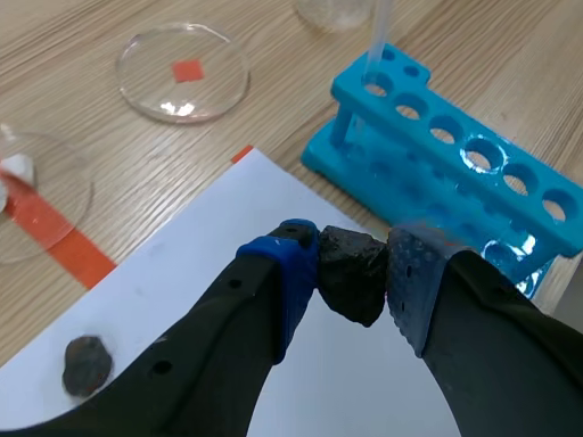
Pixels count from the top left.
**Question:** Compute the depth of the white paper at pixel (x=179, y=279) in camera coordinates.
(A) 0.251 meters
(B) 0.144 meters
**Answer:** (A) 0.251 meters

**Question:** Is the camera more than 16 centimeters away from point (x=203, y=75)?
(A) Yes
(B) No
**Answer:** (A) Yes

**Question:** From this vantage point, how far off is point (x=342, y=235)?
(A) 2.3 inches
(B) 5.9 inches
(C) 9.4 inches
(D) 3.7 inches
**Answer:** (B) 5.9 inches

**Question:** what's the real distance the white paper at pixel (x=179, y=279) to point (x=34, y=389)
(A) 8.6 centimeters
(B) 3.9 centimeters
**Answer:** (A) 8.6 centimeters

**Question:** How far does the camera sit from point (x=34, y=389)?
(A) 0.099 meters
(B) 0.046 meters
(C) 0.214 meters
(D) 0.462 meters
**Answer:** (C) 0.214 meters

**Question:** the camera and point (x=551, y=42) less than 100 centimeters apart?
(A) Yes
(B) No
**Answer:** (A) Yes

